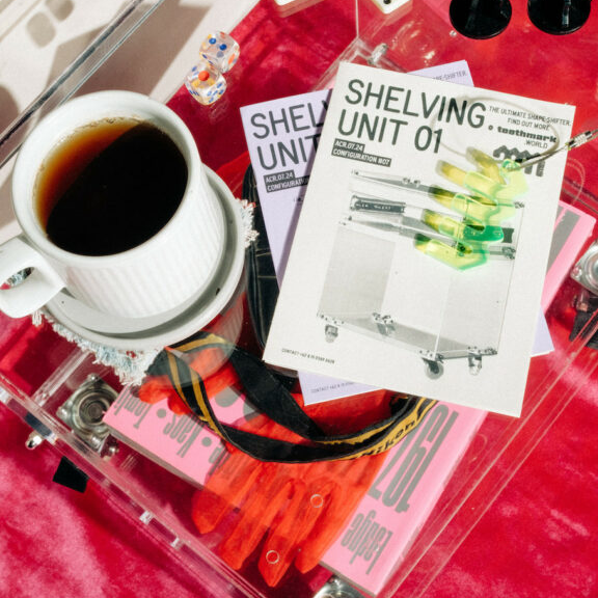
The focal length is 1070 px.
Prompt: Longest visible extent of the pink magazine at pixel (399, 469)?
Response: 25.8 centimeters

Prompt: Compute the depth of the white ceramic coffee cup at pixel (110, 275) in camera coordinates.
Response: 48.8 centimeters

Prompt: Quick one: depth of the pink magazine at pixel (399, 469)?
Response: 59.0 centimeters

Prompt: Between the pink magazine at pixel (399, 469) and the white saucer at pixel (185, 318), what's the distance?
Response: 14.7 centimeters

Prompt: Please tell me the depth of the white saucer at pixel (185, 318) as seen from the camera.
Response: 55.5 centimeters

